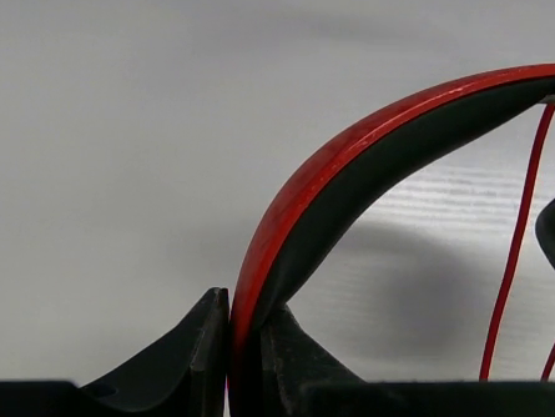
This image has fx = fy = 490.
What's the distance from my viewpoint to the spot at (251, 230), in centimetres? 29.0 centimetres.
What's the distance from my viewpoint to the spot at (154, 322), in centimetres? 28.3 centimetres.
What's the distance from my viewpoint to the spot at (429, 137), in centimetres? 11.5 centimetres.
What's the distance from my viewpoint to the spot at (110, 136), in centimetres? 30.0 centimetres.
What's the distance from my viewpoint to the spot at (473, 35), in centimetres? 30.2 centimetres.
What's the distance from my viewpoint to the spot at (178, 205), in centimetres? 29.3 centimetres.
